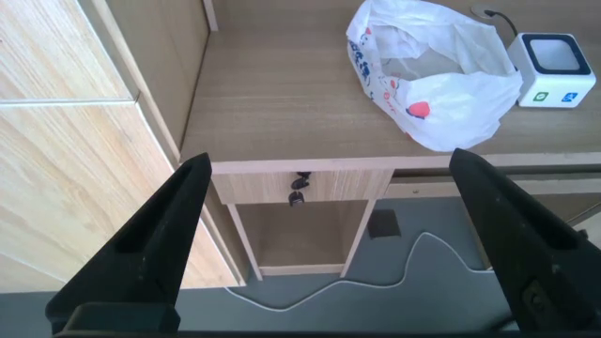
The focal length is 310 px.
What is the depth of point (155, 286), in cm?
8.4
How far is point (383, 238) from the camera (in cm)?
113.7
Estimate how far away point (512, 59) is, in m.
0.514
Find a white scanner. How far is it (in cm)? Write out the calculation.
Pixel: (555, 65)
Edges: (552, 34), (552, 107)
Size in pixels = 107 - 34 = 73 px
Actual size ≈ 12.2 cm
Depth = focal length * actual size / size in pixels = 310 * 12.2 / 73 = 51.8 cm
